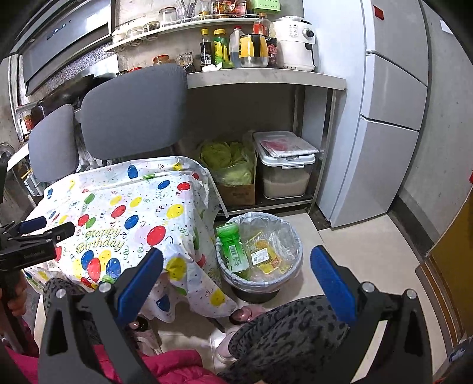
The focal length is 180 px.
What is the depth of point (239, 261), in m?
0.506
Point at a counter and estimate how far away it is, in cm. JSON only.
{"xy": [266, 78], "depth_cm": 50.0}
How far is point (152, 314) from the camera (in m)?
0.328
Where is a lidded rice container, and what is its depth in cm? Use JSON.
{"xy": [285, 165], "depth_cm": 75.4}
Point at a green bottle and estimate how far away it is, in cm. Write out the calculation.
Position in the image: (233, 248)
Endpoints: (224, 224), (238, 272)
Size in the image = √((238 - 224)² + (272 - 224)²) = 50 px
Real size ≈ 14.9 cm
Distance from the camera = focal length × real size / size in the image = 180 × 14.9 / 50 = 53.6 cm
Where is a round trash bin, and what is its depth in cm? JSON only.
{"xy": [291, 236], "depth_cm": 56.0}
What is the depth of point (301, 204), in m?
0.911
